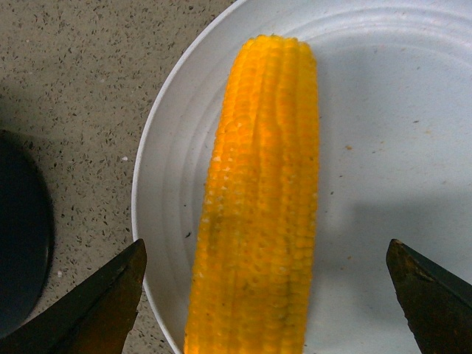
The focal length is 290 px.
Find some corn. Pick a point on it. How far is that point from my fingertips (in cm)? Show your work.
Where the fingertips would meet: pixel (259, 246), depth ≈ 10.0 cm
Corn: pixel (248, 309), depth ≈ 10.6 cm
Ahead = object depth − fingertip depth = 10.6 − 10.0 = 0.6 cm
Right of the fingertips ≈ -0.4 cm
Down from the fingertips ≈ 2.4 cm
Straight-line distance = √(ahead² + right² + down²) = √(0.6² + (-0.4)² + 2.4²) = 2.5 cm
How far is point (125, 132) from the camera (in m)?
0.173
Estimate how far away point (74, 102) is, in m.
0.182
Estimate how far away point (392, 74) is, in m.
0.136
